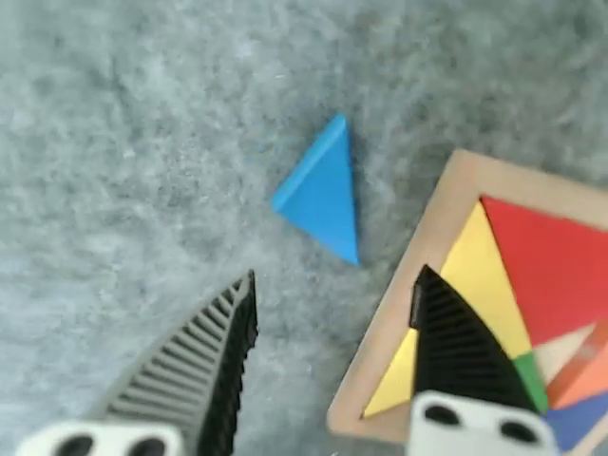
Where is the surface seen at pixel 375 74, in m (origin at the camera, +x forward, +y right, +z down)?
(0.117, 0.020, -0.042)

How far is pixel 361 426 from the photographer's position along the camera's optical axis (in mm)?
174

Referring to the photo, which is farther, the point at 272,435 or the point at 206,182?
the point at 272,435

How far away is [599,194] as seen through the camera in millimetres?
124

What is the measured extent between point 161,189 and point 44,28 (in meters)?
0.052

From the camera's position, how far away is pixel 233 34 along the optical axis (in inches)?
4.47

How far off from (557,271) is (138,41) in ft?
0.463

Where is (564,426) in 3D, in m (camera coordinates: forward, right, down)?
(0.174, 0.107, 0.079)

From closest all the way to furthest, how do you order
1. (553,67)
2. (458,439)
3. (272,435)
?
(458,439), (553,67), (272,435)

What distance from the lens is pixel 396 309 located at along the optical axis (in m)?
0.149

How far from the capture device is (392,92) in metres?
0.119

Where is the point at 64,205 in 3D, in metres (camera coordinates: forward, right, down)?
(0.139, -0.077, -0.008)

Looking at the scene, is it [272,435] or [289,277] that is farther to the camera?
[272,435]

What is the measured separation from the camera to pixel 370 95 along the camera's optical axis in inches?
4.70

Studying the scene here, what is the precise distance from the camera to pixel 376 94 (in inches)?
4.70

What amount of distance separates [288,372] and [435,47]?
5.03 inches

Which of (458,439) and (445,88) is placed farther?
(445,88)

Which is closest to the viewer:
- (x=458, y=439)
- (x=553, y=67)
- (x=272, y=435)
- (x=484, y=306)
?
(x=458, y=439)

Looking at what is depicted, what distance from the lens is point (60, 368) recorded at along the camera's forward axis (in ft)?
0.573

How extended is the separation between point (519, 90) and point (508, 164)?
0.020 metres

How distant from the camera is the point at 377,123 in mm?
123

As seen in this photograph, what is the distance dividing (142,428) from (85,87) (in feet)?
0.310
